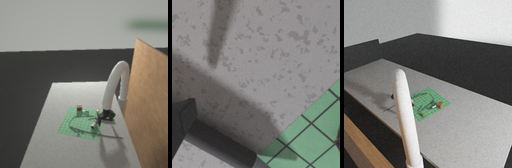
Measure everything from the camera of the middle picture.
How far from the camera would you say the marker at (213,141) is?
Answer:
14.2 centimetres.
whats closer to the camera the spot at pixel (293,108) or the spot at pixel (334,34)
Answer:
The spot at pixel (334,34).
is the spot at pixel (282,98) more distant from the lens than the spot at pixel (212,167)
Write 1 for yes and 0 for no.
Answer:
0
